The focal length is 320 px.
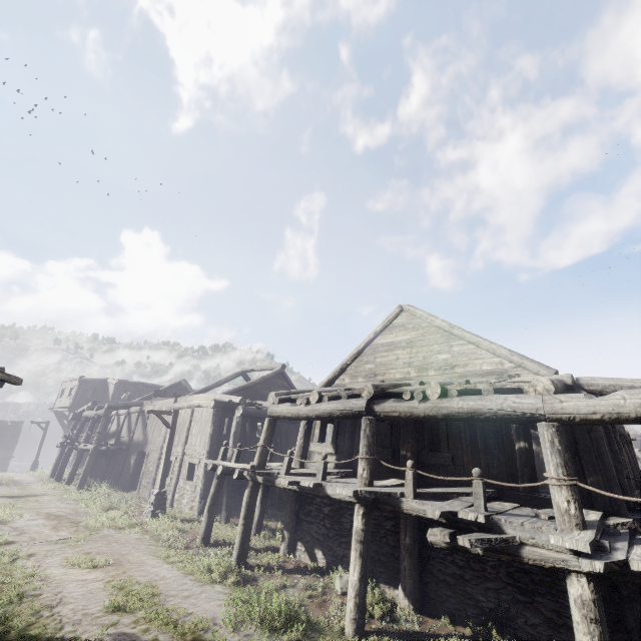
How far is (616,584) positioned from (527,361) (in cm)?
479

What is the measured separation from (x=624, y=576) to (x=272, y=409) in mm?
9419

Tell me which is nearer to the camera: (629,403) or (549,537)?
(549,537)

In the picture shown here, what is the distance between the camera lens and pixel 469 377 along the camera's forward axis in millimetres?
9812

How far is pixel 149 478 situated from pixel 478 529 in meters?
19.4

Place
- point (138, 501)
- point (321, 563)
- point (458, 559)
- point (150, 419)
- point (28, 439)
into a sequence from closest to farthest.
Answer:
point (458, 559), point (321, 563), point (138, 501), point (150, 419), point (28, 439)

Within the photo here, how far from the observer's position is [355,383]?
12.9 m

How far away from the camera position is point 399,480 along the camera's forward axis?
30.6ft

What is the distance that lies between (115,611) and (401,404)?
313 inches

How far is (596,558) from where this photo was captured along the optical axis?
473cm

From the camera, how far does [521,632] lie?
6.96 meters

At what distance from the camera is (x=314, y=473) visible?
1026cm

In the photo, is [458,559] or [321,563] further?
[321,563]

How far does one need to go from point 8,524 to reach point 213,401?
885 centimetres

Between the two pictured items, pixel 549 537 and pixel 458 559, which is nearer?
pixel 549 537

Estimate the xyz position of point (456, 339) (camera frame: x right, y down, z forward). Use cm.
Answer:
(443, 60, 1045)

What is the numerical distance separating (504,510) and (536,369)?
3.80 m

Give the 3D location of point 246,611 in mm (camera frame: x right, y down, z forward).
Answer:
(-1595, 6305, 6945)

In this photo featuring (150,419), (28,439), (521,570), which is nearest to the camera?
(521,570)

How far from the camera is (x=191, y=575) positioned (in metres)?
8.92

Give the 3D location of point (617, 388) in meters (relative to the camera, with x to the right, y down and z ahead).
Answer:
(6.89, 1.57, 7.43)

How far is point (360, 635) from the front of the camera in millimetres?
6969

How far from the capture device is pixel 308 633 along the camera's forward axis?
6648mm
